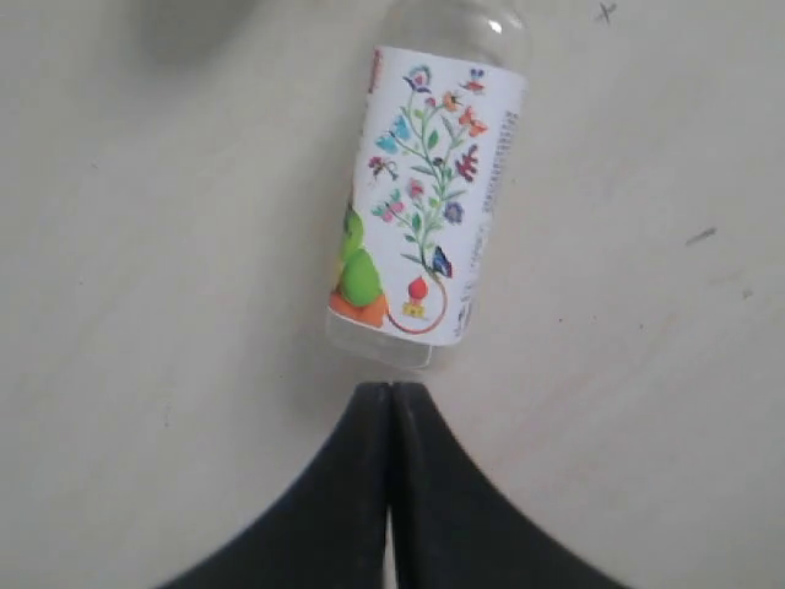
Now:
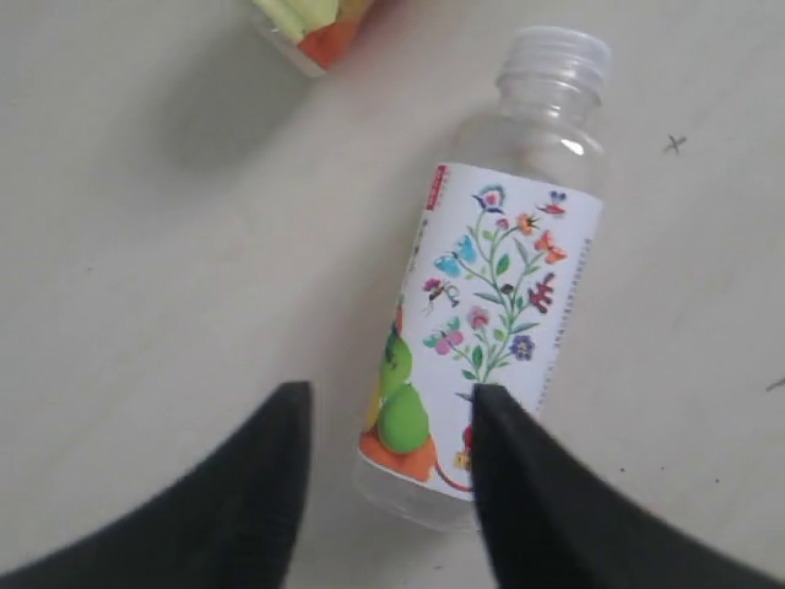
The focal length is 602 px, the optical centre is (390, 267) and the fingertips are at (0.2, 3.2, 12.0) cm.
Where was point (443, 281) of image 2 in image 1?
[383, 158]
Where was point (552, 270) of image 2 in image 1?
[475, 142]
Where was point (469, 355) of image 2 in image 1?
[409, 221]
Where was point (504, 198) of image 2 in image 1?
[430, 77]
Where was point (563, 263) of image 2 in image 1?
[485, 135]
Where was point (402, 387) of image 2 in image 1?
[357, 251]
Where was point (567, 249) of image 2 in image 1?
[487, 122]
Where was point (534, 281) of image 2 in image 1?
[460, 153]
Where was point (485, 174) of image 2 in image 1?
[412, 56]
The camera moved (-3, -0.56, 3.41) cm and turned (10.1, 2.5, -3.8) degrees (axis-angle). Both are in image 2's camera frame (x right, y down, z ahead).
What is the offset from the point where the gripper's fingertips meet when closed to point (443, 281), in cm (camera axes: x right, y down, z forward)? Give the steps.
Match in image 1: (383, 158)
Lens distortion: small
Corrected for the turn = (383, 158) rotated by (-10.1, -2.5, 3.8) degrees = (361, 264)
Disparity in x = 361 − 443 = -82 px
Pixels from centre = 361 − 390 = -29 px
Depth = (focal length × move right − pixels from centre × move ahead) / disparity = (602 × (-3) − (-29) × 3.41) / (-82) = (-1806 − (-98.89)) / (-82) = -1707.11 / (-82) = 20.8 cm
Right of the camera = (x − centre x) × depth / focal length = (443 − 390) × 20.8 / 602 = 1.8 cm
Down from the camera = (y − centre y) × depth / focal length = (281 − 267) × 20.8 / 602 = 0.5 cm
Offset = (right, down, depth) − fingertips = (1.8, 0.5, 20.8) − (0.2, 3.2, 12.0) = (1.6, -2.7, 8.8) cm
If I closed now, would that point be between the fingertips? no
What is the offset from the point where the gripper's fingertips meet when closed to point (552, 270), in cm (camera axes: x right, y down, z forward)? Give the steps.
Match in image 1: (475, 142)
Lens distortion: small
Corrected for the turn = (475, 142) rotated by (-10.1, -2.5, 3.8) degrees = (451, 255)
Disparity in x = 451 − 552 = -101 px
Pixels from centre = 451 − 390 = 61 px
Depth = (focal length × move right − pixels from centre × move ahead) / disparity = (602 × (-3) − 61 × 3.41) / (-101) = (-1806 − 208.01) / (-101) = -2014.01 / (-101) = 19.9 cm
Right of the camera = (x − centre x) × depth / focal length = (552 − 390) × 19.9 / 602 = 5.4 cm
Down from the camera = (y − centre y) × depth / focal length = (270 − 267) × 19.9 / 602 = 0.1 cm
Offset = (right, down, depth) − fingertips = (5.4, 0.1, 19.9) − (0.2, 3.2, 12.0) = (5.2, -3.1, 7.9) cm
If I closed now, would that point be between the fingertips? no
